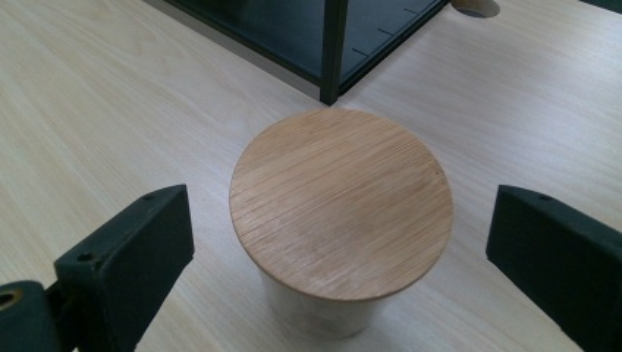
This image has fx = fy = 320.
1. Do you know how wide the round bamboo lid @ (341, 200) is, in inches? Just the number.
2.6
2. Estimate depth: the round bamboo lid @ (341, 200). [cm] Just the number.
9.5
